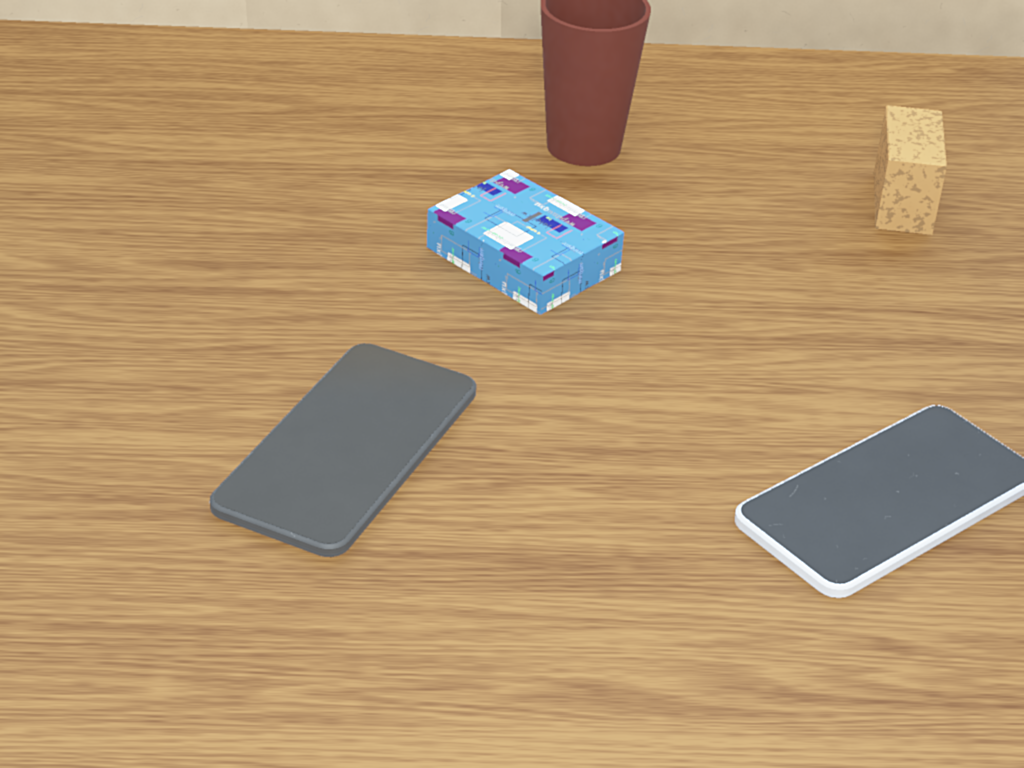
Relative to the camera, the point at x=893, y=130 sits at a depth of 1190 mm.
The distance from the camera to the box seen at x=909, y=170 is 1165 mm.
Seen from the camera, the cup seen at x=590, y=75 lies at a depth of 1188 mm.
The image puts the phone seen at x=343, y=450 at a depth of 986 mm.
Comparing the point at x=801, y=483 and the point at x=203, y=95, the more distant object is the point at x=203, y=95.
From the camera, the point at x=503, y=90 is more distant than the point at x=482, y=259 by 189 mm.
